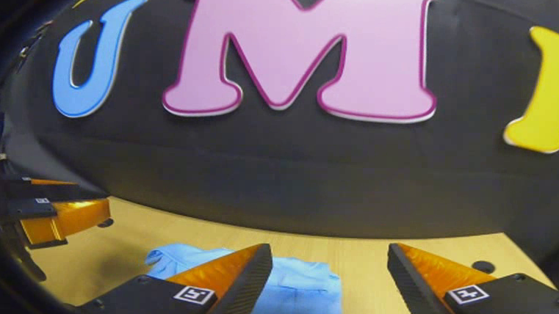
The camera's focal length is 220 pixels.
what depth is the point at <167, 67> at
A rough figure will do.
Answer: About 0.30 m.
What is the depth value of the point at <505, 214>? A rough figure will do.
Answer: About 0.28 m.
Can you tell how far the point at <463, 36> is from the camera? A rough figure will do.
Answer: About 0.17 m.
Depth estimate for the point at <198, 158>, please. A rough figure will do.
Answer: About 0.39 m.
